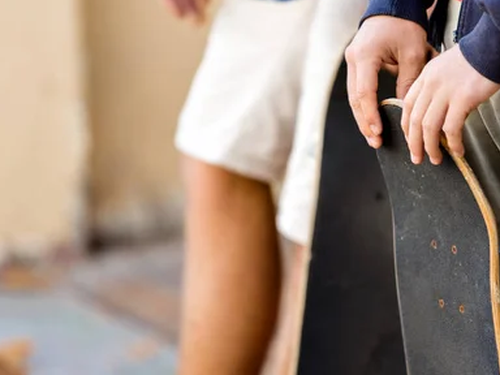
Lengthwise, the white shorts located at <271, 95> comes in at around 0.44 metres.
